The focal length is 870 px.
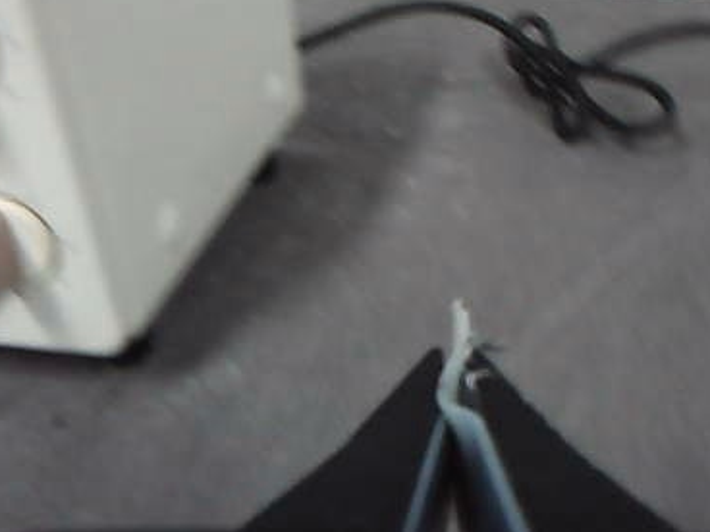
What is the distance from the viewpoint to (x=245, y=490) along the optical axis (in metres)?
0.314

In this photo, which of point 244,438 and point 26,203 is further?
point 244,438

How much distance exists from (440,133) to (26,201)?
273mm

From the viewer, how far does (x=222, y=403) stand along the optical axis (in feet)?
1.145

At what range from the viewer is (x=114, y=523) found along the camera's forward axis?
30.9 cm

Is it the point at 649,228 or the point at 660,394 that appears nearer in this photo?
the point at 660,394

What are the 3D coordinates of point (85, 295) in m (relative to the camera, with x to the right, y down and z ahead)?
(-0.092, 0.010, 0.317)

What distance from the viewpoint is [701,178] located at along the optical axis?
44.9cm

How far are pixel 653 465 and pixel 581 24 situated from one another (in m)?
0.419

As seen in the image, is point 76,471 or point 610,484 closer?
point 610,484

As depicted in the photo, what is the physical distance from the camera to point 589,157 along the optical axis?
1.561 ft

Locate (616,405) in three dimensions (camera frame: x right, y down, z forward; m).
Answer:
(0.100, 0.054, 0.328)

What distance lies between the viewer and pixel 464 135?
0.507 metres

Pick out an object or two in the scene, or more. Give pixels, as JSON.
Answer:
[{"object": "cord", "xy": [597, 79]}]

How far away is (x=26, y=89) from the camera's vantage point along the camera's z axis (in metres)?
0.269

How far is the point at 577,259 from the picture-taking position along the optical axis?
0.403 meters

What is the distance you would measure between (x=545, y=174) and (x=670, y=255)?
0.308 ft

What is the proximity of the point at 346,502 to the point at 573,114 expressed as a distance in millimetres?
449
